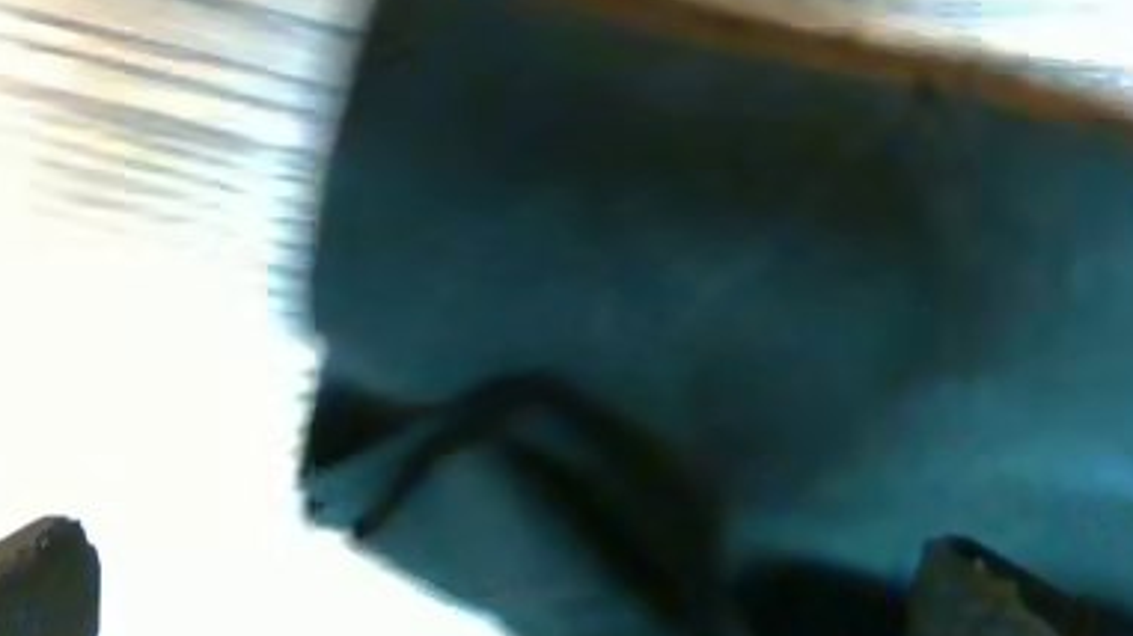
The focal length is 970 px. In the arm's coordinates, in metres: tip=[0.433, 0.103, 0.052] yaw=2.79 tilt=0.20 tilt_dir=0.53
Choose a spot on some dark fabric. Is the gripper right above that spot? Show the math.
Dark fabric: at (774, 319)
Spot straight below the gripper: (551, 257)
Gap right in the image ≈ 0.032 m
Gap up in the image ≈ -0.005 m
Image right, in the arm's axes = (cos(yaw), sin(yaw)) = (cos(2.79), sin(2.79)) = (-0.939, 0.344)
Image up, in the arm's axes = (-sin(yaw), cos(yaw)) = (-0.344, -0.939)
Move = gap right · image right + gap up · image up = 0.032 · (-0.939, 0.344) + (-0.005) · (-0.344, -0.939) = (-0.028, 0.016) m
Goal = tip + move = (0.433, 0.103) + (-0.028, 0.016) = (0.405, 0.119) m
Distance to move = √((-0.028)² + 0.016²) = 0.032 m
Lined up (within 0.02 m)? 0.032 ≥ 0.02, so no
